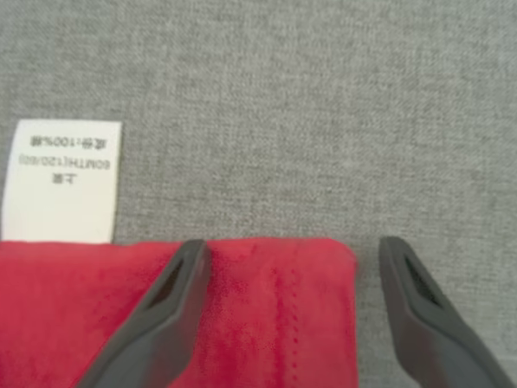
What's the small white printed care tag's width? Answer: about 0.028 m
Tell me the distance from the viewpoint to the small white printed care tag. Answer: about 0.107 m
